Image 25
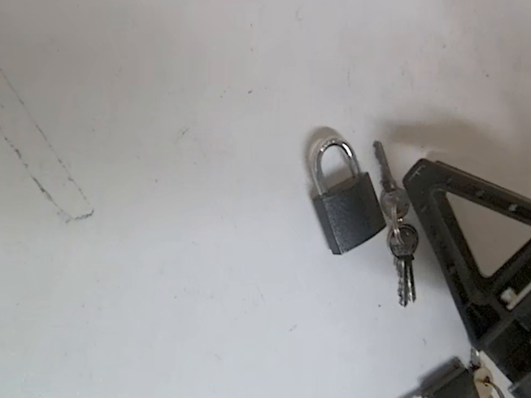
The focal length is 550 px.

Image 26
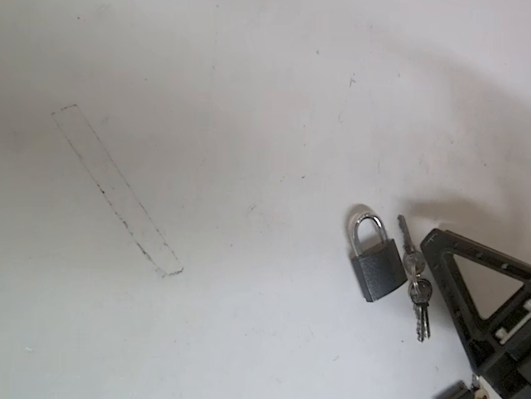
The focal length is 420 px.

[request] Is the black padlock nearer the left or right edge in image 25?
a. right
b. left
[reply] a.
